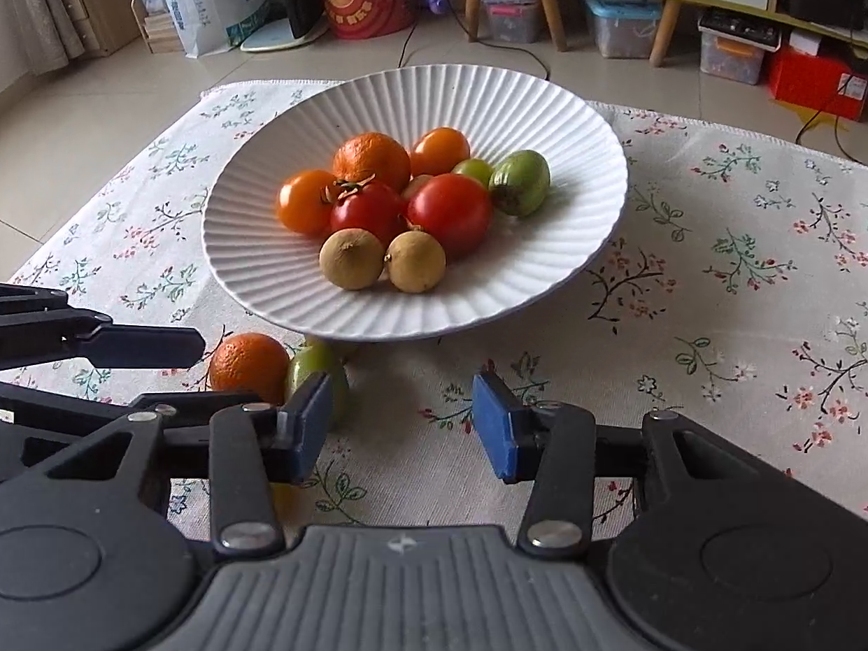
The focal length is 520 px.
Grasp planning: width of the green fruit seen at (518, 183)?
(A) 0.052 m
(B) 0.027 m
(B) 0.027 m
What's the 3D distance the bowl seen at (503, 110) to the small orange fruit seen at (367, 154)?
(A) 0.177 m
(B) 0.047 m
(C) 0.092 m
(C) 0.092 m
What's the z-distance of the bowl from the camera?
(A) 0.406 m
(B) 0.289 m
(B) 0.289 m
